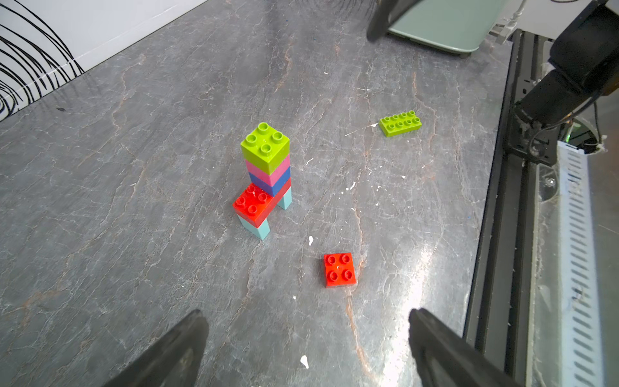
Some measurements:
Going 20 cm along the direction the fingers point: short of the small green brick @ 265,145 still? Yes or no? No.
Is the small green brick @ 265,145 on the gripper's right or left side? Left.
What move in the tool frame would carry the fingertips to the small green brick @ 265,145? 3.6 cm left, 3.9 cm up, 12.2 cm forward.
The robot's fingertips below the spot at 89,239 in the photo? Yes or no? Yes.
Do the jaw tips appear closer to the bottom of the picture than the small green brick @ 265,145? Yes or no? Yes.
